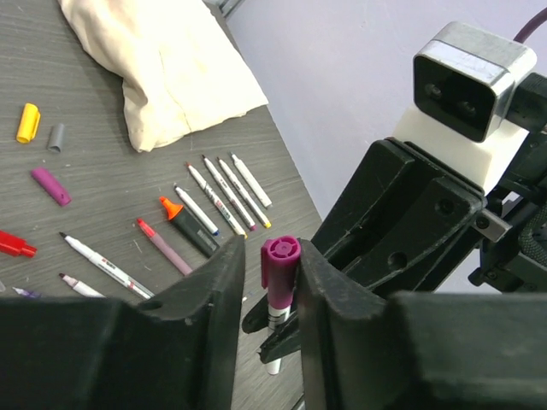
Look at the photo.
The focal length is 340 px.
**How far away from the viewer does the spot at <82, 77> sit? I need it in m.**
Roughly 0.402m.

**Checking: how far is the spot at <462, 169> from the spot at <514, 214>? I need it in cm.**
About 10.6cm apart.

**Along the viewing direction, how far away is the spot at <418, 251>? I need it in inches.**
Around 6.1in.

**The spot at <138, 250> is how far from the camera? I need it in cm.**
Roughly 36.7cm.

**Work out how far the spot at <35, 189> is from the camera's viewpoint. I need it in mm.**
It's about 318mm away.

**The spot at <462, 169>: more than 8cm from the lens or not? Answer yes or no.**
yes

